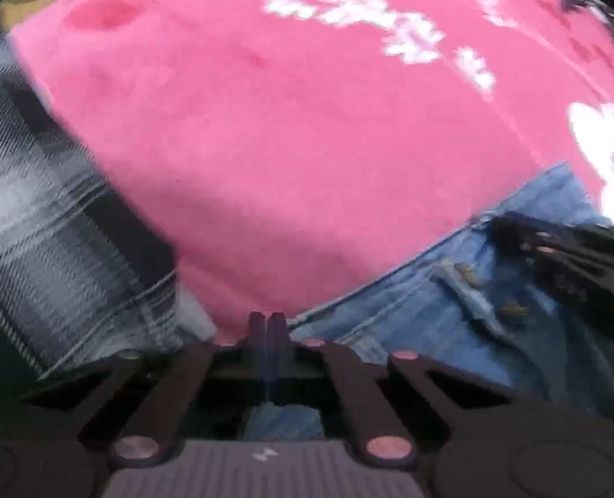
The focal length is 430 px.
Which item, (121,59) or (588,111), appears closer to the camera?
(121,59)

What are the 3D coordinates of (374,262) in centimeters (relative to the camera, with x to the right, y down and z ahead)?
(3.3, 0.7, 20.6)

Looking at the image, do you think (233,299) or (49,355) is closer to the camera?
(49,355)

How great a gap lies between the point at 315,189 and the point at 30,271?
147mm

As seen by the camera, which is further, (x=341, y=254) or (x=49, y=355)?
(x=341, y=254)

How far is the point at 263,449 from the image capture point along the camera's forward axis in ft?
0.202

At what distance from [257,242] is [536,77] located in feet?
1.064

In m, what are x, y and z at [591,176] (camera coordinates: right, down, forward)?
(0.250, -0.057, 0.306)

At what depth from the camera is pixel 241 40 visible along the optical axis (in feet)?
0.781

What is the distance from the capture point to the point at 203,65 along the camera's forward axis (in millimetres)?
222

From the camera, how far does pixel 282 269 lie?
190 millimetres

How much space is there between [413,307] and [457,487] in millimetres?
154

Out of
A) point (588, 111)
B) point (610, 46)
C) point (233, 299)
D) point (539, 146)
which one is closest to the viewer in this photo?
point (233, 299)

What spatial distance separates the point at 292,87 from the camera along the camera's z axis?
0.234m

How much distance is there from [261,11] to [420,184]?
15.7 centimetres

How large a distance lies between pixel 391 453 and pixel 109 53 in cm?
24.3

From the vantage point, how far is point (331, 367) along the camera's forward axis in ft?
0.300

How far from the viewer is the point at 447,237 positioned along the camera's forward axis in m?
0.224

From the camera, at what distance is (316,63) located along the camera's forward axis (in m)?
0.248

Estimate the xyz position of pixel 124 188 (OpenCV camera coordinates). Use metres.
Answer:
(-0.083, -0.027, 0.181)

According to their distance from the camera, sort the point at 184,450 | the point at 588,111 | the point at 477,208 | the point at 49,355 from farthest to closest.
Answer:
the point at 588,111 > the point at 477,208 > the point at 49,355 > the point at 184,450

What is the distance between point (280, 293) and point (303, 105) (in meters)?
0.110

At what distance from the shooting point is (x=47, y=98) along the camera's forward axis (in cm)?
18.7
